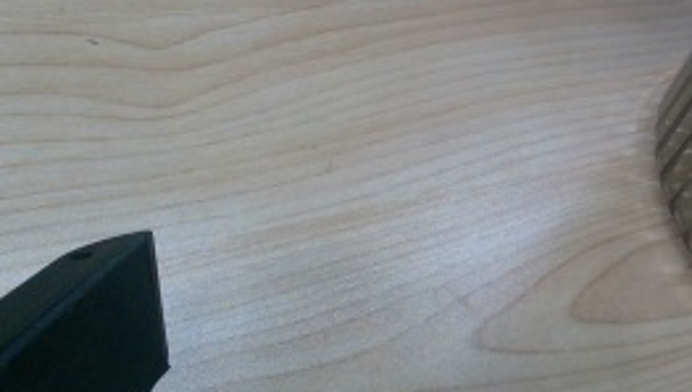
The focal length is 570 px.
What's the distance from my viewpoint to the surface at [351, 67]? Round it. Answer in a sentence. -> The depth of the surface at [351, 67] is 19cm.
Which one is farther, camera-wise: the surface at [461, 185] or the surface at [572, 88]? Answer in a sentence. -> Between the surface at [461, 185] and the surface at [572, 88], the greater distance from the camera belongs to the surface at [572, 88].
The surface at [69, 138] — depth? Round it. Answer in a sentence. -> From the viewpoint of this photo, the surface at [69, 138] is 16cm away.
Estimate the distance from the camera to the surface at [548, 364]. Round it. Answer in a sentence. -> In this image, the depth of the surface at [548, 364] is roughly 13cm.
